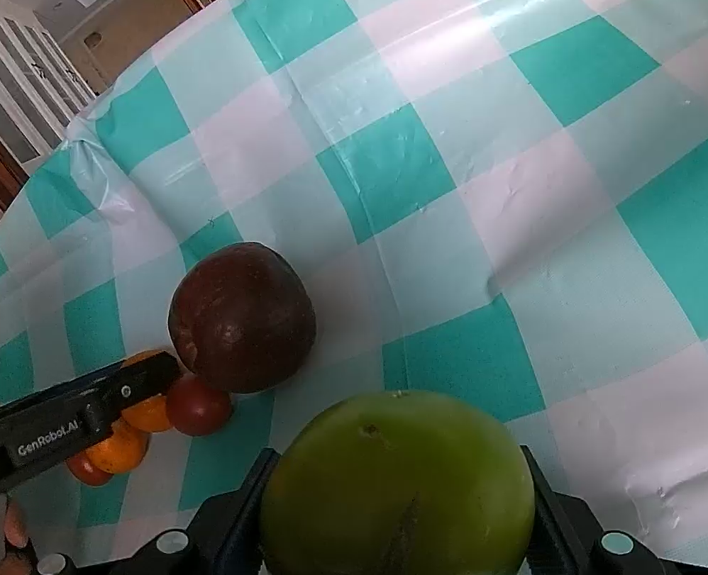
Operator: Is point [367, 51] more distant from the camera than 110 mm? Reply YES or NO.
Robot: YES
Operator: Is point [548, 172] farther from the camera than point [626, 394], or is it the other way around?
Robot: point [548, 172]
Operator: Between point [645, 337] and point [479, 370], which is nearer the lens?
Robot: point [645, 337]
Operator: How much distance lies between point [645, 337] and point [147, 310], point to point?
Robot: ~265 mm
